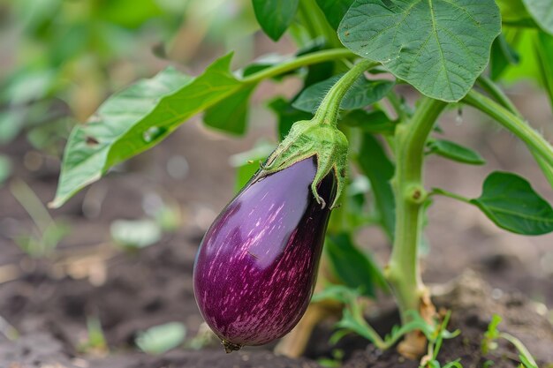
How long is the green calyx at (320,138) please, in centimeters? Number only. Answer: 8.3
Which is nearer to the camera, would you say: the green leaf at (139,121) or the green calyx at (320,138)? Answer: green calyx
Hey, how wide's the purple eggplant at (262,257), in centimeters? Number only. Answer: 6.9
Does the plant stem at (411,205) fit in 4cm of space side to side? Answer yes or no. Answer: yes
Which of the plant stem at (411,205) and the purple eggplant at (262,257) is at the front, depth-wise? Answer: purple eggplant
